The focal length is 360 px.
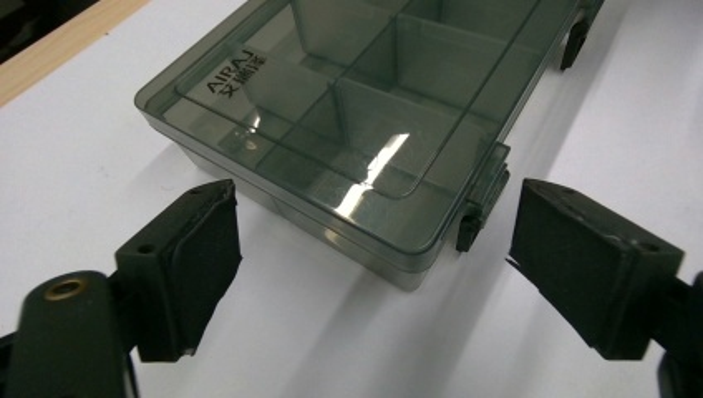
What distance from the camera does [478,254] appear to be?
0.144 m

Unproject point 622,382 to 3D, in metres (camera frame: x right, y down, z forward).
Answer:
(0.088, 0.059, 0.115)

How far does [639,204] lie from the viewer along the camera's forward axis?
14.6 cm

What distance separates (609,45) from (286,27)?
0.583 feet

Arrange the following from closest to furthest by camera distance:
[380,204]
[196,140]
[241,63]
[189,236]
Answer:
[189,236] < [380,204] < [196,140] < [241,63]

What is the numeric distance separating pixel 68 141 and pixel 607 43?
31.1 centimetres

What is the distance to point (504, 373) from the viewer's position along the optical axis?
121 millimetres

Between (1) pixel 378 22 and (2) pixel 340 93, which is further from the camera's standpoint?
(1) pixel 378 22

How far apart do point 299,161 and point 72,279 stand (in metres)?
0.071

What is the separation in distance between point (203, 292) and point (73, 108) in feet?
0.702

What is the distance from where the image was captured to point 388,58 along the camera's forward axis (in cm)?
17.4

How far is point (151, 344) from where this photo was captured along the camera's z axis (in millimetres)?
72

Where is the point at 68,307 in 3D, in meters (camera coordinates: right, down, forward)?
(-0.048, 0.018, 0.060)

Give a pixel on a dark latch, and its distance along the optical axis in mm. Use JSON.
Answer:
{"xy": [481, 199], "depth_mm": 121}

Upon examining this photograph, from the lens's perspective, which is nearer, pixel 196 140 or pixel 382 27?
pixel 196 140

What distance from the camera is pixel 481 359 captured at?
124 mm

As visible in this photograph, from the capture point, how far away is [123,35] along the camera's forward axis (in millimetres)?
259

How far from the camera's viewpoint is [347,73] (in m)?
0.152
